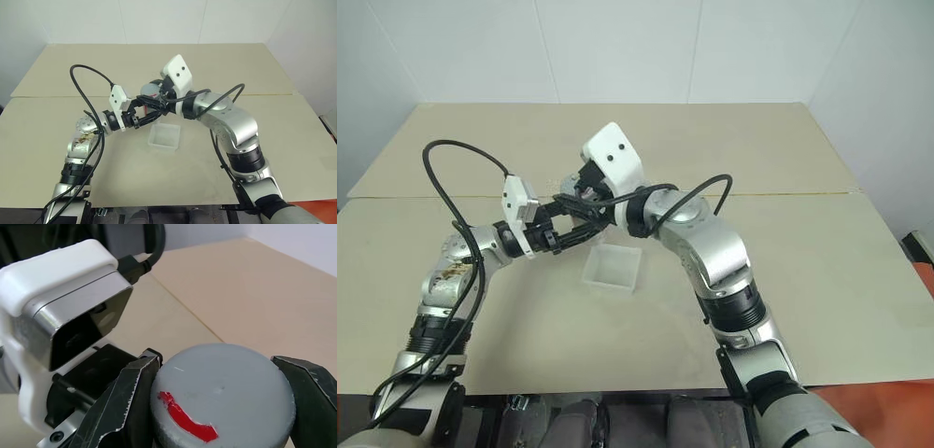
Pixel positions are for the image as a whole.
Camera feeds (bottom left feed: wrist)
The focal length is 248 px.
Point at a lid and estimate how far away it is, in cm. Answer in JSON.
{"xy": [223, 411], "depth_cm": 7.4}
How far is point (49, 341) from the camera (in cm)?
9.0
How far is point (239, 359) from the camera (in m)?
0.093
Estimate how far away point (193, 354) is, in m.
0.096
